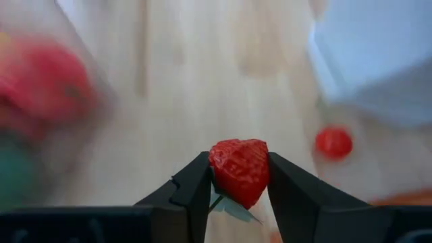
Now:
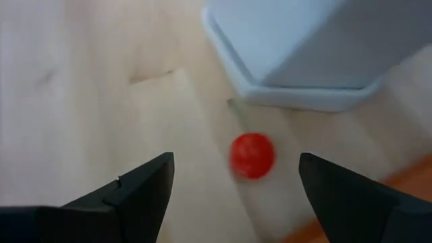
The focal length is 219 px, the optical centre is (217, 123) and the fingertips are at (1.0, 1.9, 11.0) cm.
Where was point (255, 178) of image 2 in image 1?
[334, 161]
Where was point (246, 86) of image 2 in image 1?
[339, 91]
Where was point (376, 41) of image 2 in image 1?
out of view
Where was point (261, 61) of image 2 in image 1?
[359, 75]
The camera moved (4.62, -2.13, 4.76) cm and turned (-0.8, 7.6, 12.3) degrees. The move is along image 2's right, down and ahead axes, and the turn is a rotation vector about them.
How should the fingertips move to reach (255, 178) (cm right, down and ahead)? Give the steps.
In image 1: (334, 161)
Lens distortion: small
Corrected for the turn = (334, 161) rotated by (0.8, -7.6, -12.3) degrees = (304, 134)
Parallax in x = 304 - 255 = 49 px
Pixels from centre = 304 - 217 = 87 px
Depth = (focal length * move right - pixels from centre * move ahead) / parallax = (219 * 4.62 - 87 * 4.76) / 49 = (1011.78 - 414.12) / 49 = 597.66 / 49 = 12.2 cm
Right of the camera = (x - centre x) * depth / focal length = (255 - 217) * 12.2 / 219 = 2.1 cm
Down from the camera = (y - centre y) * depth / focal length = (178 - 123) * 12.2 / 219 = 3.1 cm
Offset = (right, down, depth) - fingertips = (2.1, 3.1, 12.2) - (1.0, 1.9, 11.0) = (1.1, 1.2, 1.2) cm
Between the fingers? maybe
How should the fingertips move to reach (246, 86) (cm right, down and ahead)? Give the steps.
In image 1: (339, 91)
Lens distortion: small
Corrected for the turn = (339, 91) rotated by (0.8, -7.6, -12.3) degrees = (295, 69)
Parallax in x = 295 - 246 = 49 px
Pixels from centre = 295 - 217 = 78 px
Depth = (focal length * move right - pixels from centre * move ahead) / parallax = (219 * 4.62 - 78 * 4.76) / 49 = (1011.78 - 371.28) / 49 = 640.5 / 49 = 13.1 cm
Right of the camera = (x - centre x) * depth / focal length = (246 - 217) * 13.1 / 219 = 1.7 cm
Down from the camera = (y - centre y) * depth / focal length = (86 - 123) * 13.1 / 219 = -2.2 cm
Offset = (right, down, depth) - fingertips = (1.7, -2.2, 13.1) - (1.0, 1.9, 11.0) = (0.7, -4.1, 2.1) cm
Between the fingers? no
